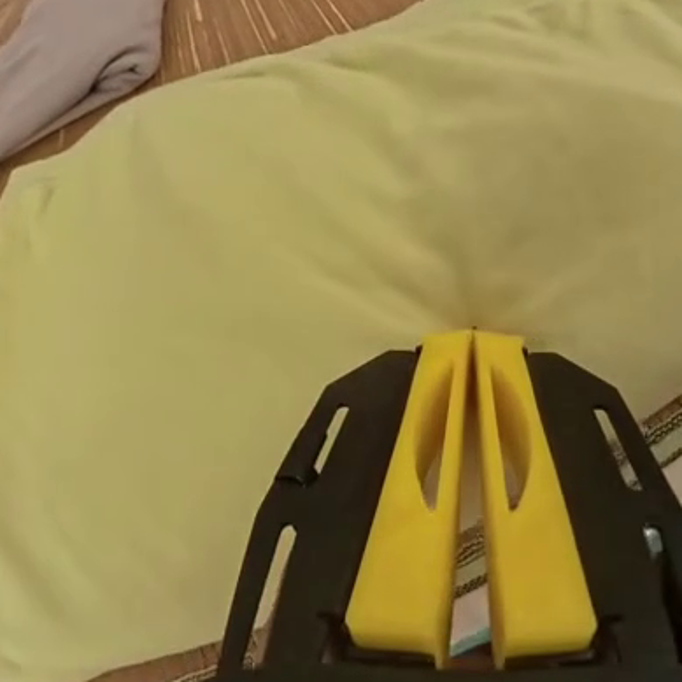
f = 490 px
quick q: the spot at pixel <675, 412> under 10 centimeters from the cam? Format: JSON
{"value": false}
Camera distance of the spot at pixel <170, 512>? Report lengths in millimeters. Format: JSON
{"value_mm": 187}
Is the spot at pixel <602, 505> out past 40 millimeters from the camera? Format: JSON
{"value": true}
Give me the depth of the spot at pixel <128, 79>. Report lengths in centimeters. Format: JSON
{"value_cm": 35.7}
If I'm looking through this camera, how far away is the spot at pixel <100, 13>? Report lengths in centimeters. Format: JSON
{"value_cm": 39.1}
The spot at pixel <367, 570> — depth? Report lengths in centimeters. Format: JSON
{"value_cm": 7.1}
